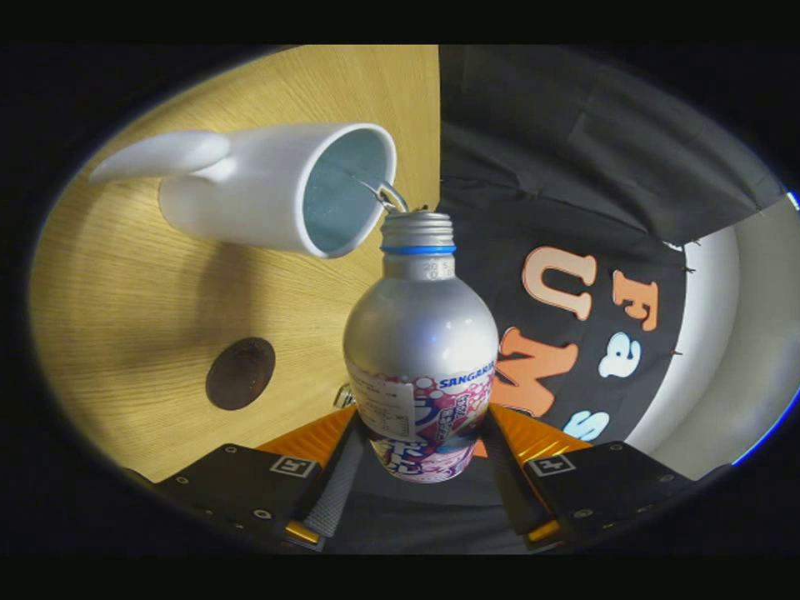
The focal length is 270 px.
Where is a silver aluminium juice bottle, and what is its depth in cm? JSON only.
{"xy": [421, 350], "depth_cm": 9.2}
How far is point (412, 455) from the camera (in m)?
0.114
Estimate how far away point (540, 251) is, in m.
0.791
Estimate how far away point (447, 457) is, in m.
0.118
